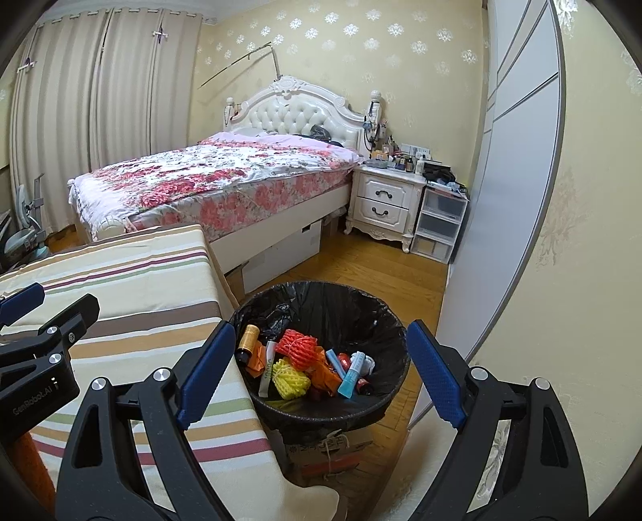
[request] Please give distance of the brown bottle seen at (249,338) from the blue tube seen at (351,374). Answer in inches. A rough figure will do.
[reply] 7 inches
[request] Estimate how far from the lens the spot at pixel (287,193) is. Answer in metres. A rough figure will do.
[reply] 1.17 metres
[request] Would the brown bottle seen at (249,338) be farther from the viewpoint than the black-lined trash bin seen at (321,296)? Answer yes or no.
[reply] no
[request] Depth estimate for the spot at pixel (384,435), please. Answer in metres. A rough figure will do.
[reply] 0.66 metres
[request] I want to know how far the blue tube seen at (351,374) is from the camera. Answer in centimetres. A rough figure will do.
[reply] 36 centimetres
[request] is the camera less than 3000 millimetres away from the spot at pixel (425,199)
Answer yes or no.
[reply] yes
